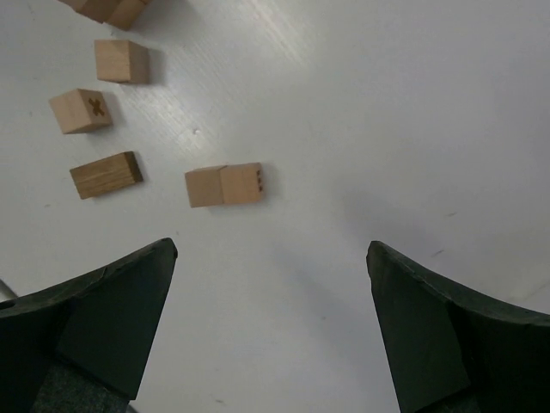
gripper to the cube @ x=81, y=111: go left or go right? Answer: Looks like left.
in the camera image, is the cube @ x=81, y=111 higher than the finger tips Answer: Yes.
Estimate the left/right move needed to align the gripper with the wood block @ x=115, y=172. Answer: Something like 0.15 meters left.
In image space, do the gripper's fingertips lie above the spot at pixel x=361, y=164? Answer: No.
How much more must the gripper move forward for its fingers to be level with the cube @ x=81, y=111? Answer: Roughly 0.15 meters.
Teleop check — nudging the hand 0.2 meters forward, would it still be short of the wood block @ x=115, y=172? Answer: No.
